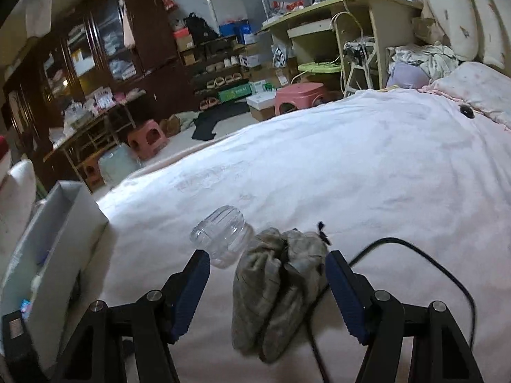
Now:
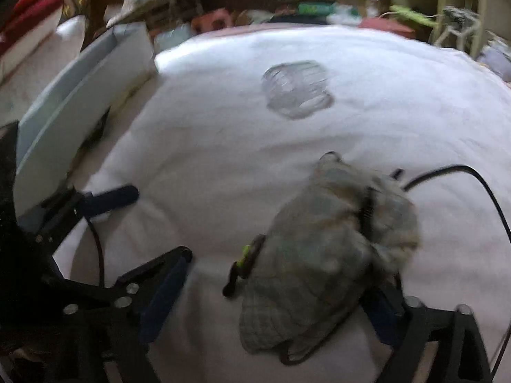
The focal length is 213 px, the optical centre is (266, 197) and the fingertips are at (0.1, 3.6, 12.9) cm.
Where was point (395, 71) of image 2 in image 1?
[304, 167]
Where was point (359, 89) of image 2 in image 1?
[273, 208]
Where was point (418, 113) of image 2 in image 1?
[332, 204]
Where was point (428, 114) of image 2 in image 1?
[342, 200]
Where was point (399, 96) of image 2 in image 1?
[311, 194]
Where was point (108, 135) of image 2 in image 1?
[86, 292]
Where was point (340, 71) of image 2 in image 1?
[255, 194]
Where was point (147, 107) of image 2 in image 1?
[110, 267]
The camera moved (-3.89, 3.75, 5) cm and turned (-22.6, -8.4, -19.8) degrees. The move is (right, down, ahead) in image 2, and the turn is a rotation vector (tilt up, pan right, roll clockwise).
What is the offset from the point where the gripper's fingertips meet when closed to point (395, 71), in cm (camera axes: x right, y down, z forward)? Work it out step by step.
Same point in image 1: (304, 167)
Lens distortion: too large to triangulate
Estimated depth ≈ 20.1 cm
Right of the camera ≈ 16.5 cm
Down from the camera ≈ -16.2 cm
From the fingertips = (right, down, depth) - fingertips = (16.5, -16.2, 20.1) - (0.1, 3.6, 12.9) = (16.4, -19.8, 7.2) cm
Between the fingers? no
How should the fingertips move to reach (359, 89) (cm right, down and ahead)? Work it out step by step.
Same point in image 1: (273, 208)
Lens distortion: too large to triangulate
Estimated depth ≈ 18.3 cm
Right of the camera ≈ 9.5 cm
Down from the camera ≈ -11.1 cm
From the fingertips = (right, down, depth) - fingertips = (9.5, -11.1, 18.3) - (0.1, 3.6, 12.9) = (9.4, -14.7, 5.4) cm
Between the fingers? no
